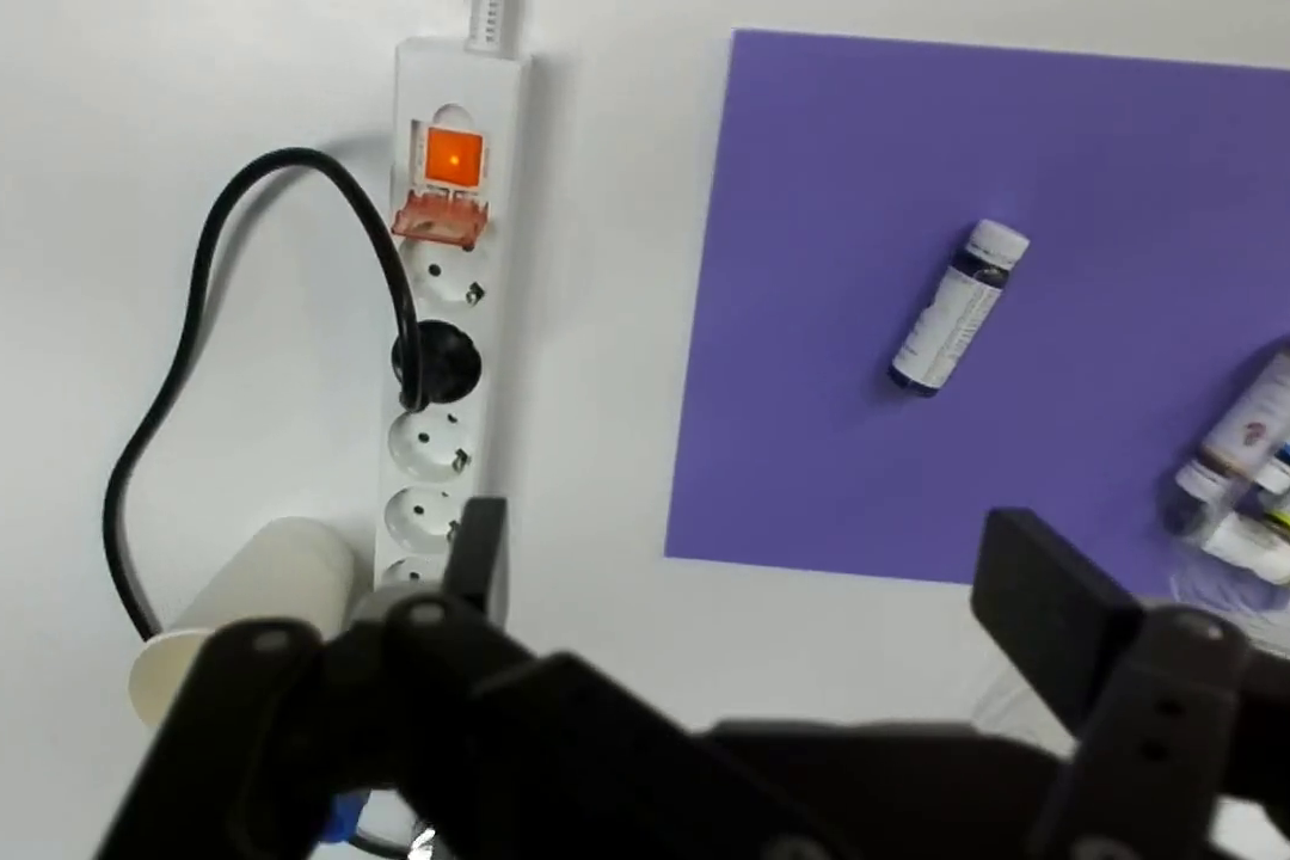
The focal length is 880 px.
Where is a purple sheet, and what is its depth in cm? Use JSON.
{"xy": [1159, 165], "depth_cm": 36.9}
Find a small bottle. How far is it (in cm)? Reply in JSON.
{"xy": [974, 282], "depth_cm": 37.3}
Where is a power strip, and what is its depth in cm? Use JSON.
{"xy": [459, 75], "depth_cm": 33.7}
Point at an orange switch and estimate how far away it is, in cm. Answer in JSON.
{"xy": [453, 151], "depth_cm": 35.1}
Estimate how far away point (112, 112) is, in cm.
38.1
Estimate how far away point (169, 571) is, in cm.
50.2
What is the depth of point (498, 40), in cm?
34.5
